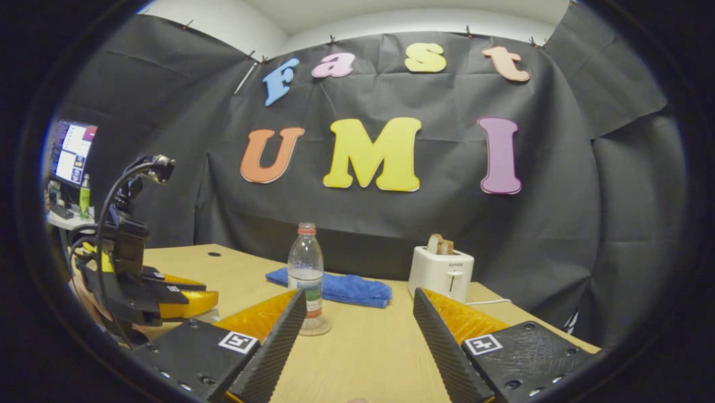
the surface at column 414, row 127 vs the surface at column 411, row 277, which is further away The surface at column 414, row 127
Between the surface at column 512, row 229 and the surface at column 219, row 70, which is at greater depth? The surface at column 219, row 70
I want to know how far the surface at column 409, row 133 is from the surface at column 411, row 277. Roughly 22.4 in
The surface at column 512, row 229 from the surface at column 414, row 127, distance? Roughly 21.3 in
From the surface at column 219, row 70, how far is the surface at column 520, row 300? Roughly 85.6 in
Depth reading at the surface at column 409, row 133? Roughly 29.3 in
